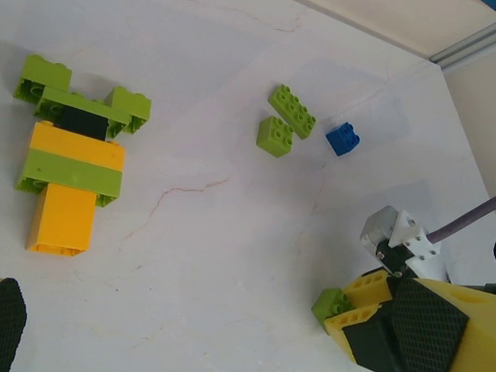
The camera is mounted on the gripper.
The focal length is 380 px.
forward gripper travel left to the blue brick located at (343,139)	36.0 centimetres
lateral gap from the fingertips to the blue brick located at (343,139)	right: 16.8 centimetres
